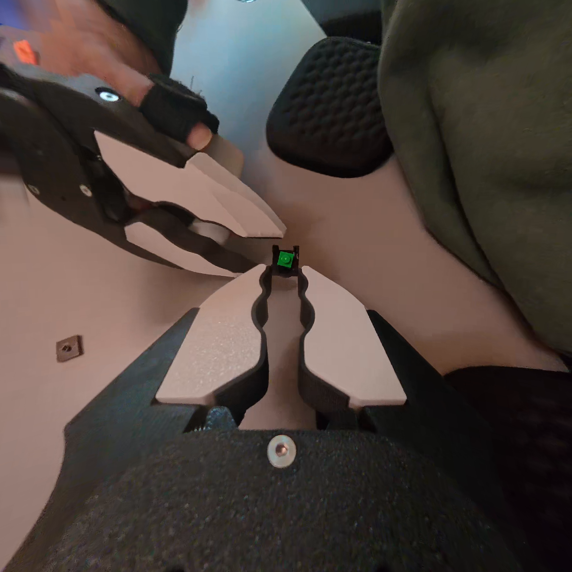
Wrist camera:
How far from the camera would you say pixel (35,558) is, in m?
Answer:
0.039 m.
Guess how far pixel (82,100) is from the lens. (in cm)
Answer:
9.4 cm.
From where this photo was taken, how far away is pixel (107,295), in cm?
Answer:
19.9 cm.
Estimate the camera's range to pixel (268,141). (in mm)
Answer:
242 mm.
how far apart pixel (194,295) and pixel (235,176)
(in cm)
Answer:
11.2 cm.
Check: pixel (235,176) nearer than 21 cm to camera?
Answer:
Yes.
